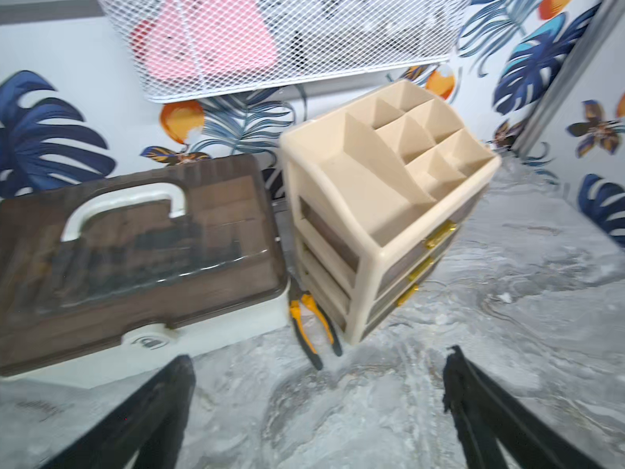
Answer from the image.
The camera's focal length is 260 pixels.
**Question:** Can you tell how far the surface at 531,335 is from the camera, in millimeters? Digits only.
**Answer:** 422

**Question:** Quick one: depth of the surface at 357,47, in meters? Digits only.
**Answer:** 0.284

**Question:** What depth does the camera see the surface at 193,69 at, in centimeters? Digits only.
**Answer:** 26.9

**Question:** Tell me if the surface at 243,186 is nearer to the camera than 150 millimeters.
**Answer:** No

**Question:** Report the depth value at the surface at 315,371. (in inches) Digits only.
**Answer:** 15.9

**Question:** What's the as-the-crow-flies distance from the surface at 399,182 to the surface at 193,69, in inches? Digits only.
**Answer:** 9.6

